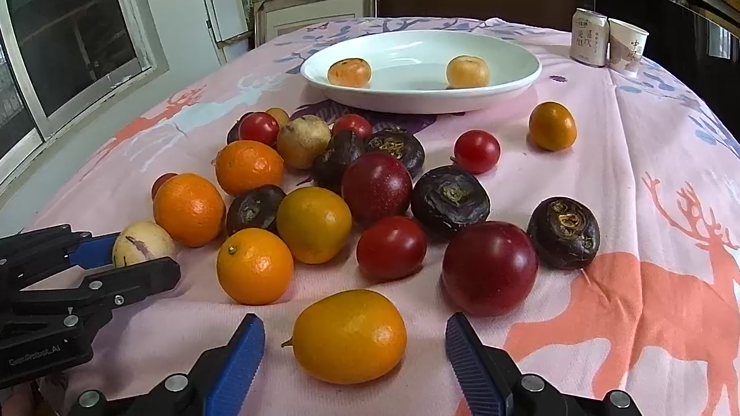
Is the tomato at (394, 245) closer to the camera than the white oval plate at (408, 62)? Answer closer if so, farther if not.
Closer.
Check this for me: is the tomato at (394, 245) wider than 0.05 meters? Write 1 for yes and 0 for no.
0
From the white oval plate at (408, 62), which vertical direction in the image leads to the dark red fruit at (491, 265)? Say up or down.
Down.
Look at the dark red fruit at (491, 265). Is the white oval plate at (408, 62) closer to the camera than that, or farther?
Farther.
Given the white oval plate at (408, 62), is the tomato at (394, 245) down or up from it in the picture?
Down.
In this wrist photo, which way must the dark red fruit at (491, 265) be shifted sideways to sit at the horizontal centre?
Left.
